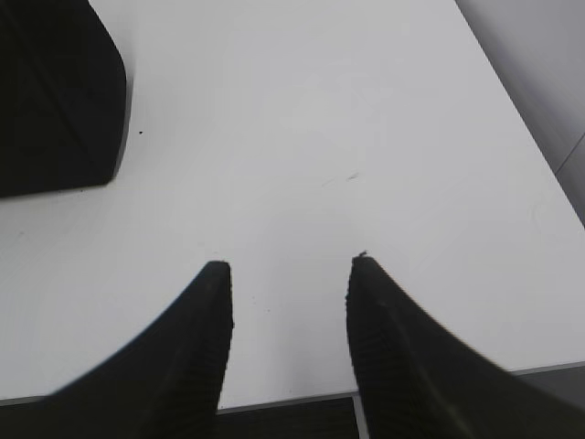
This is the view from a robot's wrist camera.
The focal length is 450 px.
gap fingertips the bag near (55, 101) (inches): 9.5
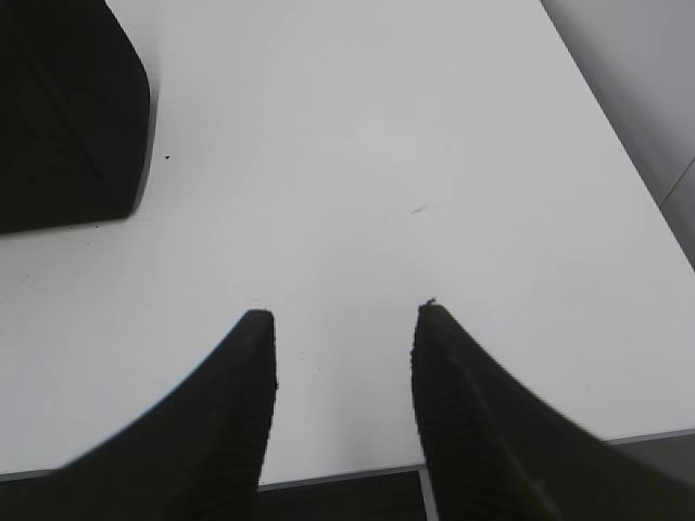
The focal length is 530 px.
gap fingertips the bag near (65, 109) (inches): 9.6
